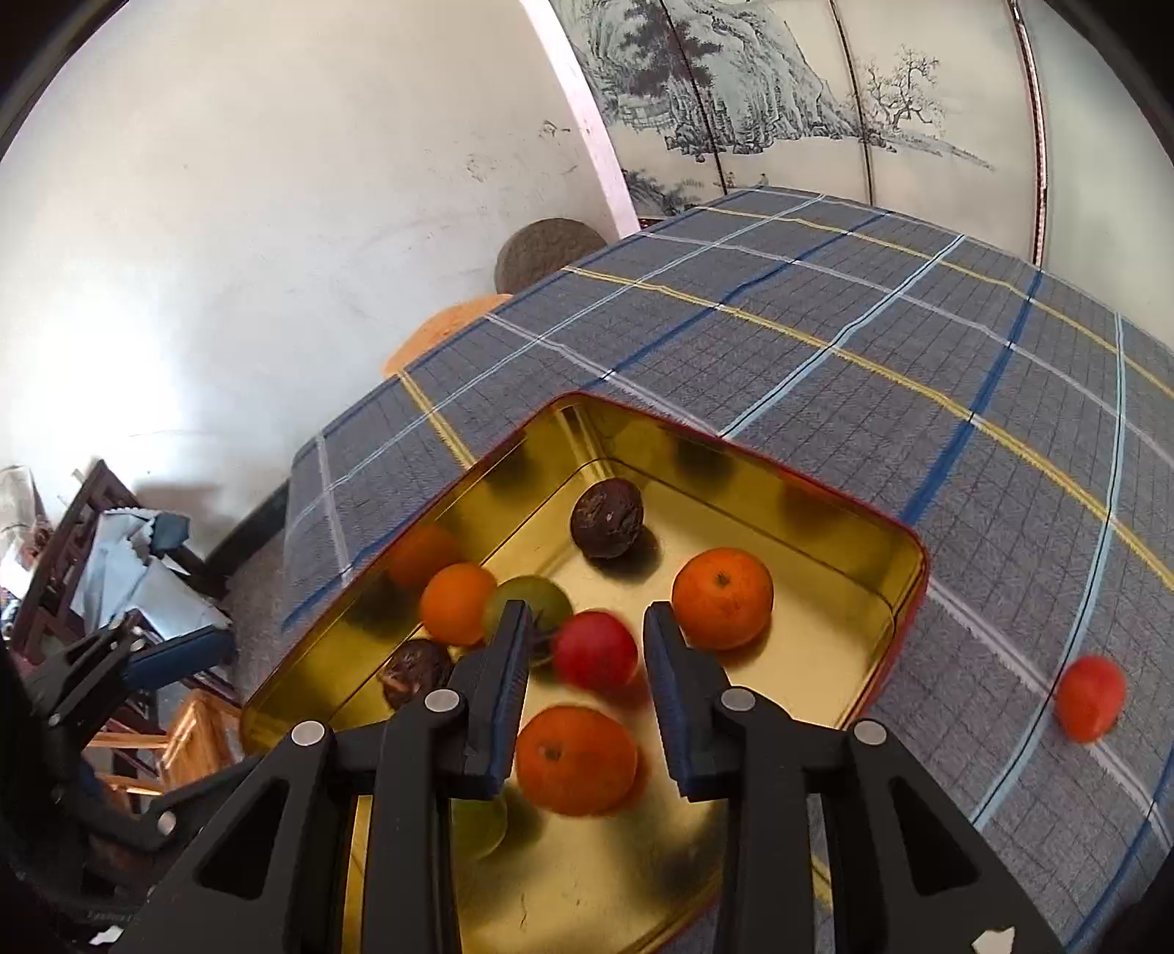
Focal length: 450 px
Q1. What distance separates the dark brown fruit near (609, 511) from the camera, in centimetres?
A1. 19 cm

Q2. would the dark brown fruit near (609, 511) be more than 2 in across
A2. no

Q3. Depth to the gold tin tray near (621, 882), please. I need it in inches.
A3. 4 in

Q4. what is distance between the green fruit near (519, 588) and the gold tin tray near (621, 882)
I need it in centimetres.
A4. 12 cm

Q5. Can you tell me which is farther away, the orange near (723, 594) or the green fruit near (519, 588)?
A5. the green fruit

